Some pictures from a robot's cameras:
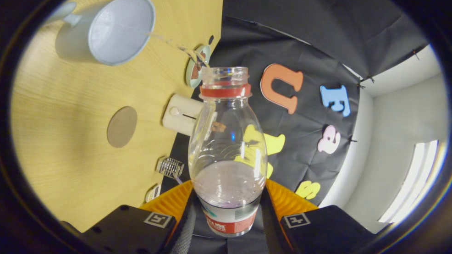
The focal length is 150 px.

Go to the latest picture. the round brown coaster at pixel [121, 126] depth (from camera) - 27.5 centimeters
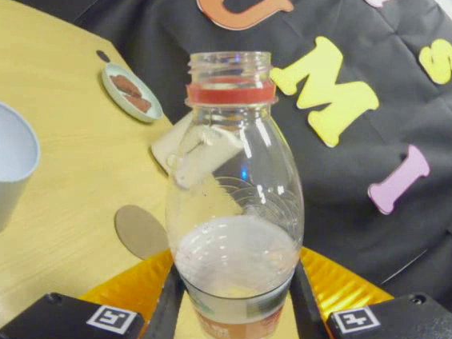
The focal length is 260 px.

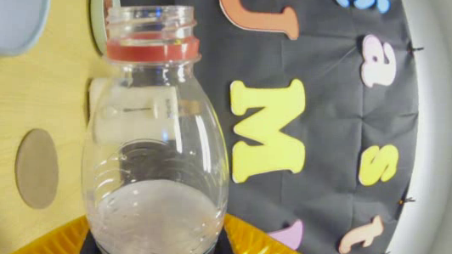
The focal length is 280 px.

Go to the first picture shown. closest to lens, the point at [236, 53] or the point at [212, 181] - The point at [212, 181]
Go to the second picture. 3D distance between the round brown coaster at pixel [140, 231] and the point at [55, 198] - 12.6 centimeters
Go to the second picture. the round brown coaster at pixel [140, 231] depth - 33.7 centimeters
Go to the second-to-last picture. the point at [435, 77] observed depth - 77.9 centimeters
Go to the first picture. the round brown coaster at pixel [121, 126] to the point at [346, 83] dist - 166.0 centimeters
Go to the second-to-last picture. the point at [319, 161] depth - 83.7 centimeters
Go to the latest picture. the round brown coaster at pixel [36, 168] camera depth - 25.7 centimeters
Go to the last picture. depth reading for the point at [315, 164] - 100.7 centimeters
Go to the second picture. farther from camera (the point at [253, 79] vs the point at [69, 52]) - The point at [69, 52]
